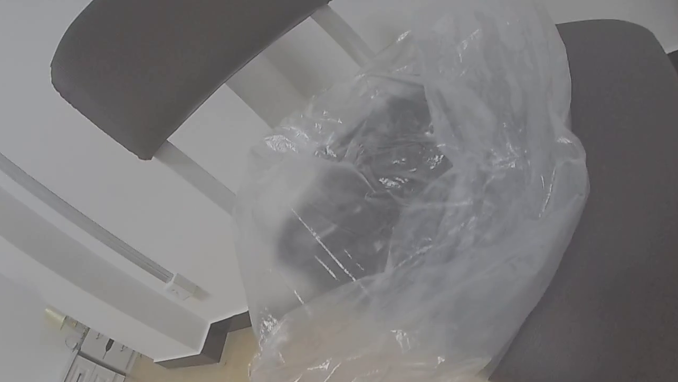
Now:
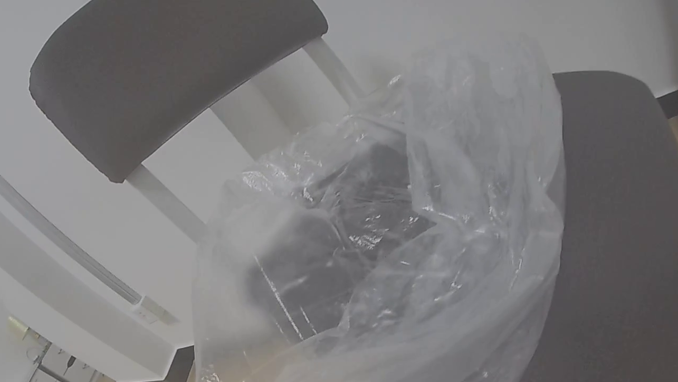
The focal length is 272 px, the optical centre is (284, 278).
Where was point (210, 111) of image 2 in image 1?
[228, 87]
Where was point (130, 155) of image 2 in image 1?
[155, 131]
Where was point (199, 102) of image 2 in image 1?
[218, 75]
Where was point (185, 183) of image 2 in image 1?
[208, 158]
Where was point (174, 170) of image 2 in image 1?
[199, 145]
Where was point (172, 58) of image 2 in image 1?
[186, 38]
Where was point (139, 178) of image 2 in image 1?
[166, 153]
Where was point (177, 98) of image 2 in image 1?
[195, 74]
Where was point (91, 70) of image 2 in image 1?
[110, 56]
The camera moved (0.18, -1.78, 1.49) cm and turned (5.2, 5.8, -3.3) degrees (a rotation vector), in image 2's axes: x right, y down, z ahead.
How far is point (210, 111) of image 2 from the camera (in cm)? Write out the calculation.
Same point in image 1: (228, 87)
Lens distortion: too large to triangulate
Depth: about 38.9 cm
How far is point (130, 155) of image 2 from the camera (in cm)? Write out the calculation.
Same point in image 1: (155, 131)
Lens distortion: too large to triangulate
Depth: about 23.9 cm
